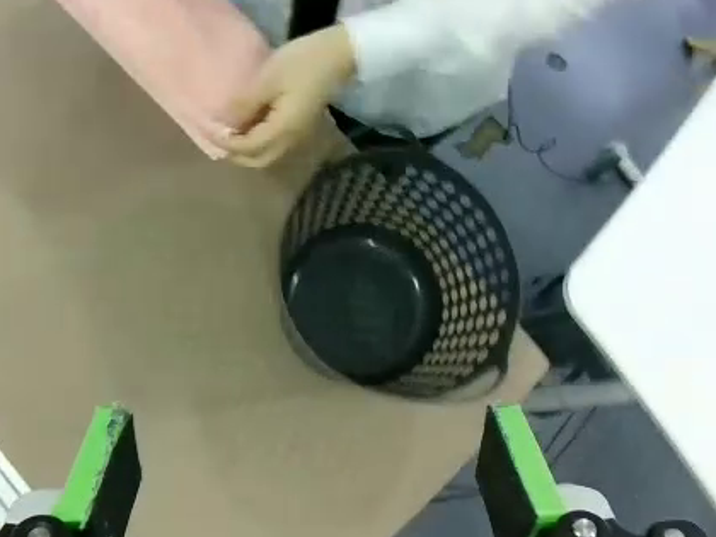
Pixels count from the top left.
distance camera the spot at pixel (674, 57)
2.273 metres

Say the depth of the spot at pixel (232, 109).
0.538 metres

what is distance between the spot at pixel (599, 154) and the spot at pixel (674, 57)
0.739 metres

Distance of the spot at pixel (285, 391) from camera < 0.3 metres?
No

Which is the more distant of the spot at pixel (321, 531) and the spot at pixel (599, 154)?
The spot at pixel (599, 154)

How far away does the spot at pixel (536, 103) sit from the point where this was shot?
2.013 metres

